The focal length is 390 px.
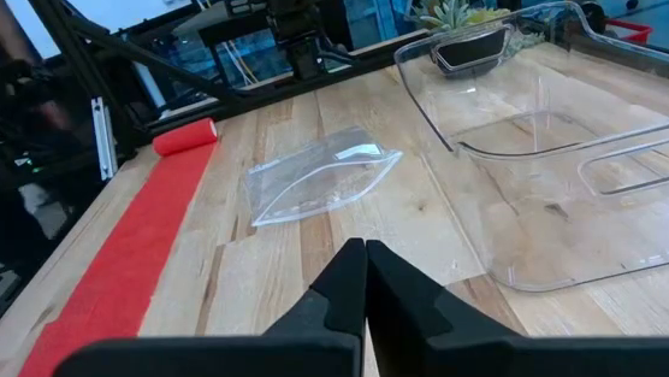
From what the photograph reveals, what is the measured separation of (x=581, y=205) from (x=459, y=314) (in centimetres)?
28.8

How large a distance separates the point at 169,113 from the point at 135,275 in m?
0.541

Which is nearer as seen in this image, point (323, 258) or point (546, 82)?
point (323, 258)

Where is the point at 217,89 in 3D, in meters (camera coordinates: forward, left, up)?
(0.726, 0.220, 0.185)

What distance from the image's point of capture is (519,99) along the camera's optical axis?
46.8 centimetres

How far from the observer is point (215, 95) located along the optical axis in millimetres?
730

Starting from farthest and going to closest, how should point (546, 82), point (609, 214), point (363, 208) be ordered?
point (546, 82) > point (363, 208) > point (609, 214)

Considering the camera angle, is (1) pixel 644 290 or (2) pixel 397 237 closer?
(1) pixel 644 290

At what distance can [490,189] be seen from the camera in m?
0.339

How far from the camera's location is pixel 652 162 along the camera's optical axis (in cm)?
31.5

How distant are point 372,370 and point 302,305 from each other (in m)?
0.192

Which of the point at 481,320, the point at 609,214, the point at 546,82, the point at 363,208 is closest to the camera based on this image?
the point at 481,320

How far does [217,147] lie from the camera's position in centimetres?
62.4

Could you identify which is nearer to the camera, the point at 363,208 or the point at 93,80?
the point at 363,208

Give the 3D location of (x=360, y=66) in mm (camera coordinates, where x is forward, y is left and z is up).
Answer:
(726, -48, 226)

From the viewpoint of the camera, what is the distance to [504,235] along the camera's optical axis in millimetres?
295

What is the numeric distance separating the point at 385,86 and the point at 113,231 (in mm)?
450

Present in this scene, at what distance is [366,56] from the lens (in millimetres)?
767

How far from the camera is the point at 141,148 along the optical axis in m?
0.741

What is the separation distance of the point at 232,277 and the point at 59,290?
208 mm

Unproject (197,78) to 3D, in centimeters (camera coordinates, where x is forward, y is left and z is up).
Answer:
(71.4, 25.3, 20.2)

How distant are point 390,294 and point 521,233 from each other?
0.254 m

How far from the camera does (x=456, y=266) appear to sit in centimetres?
28.3
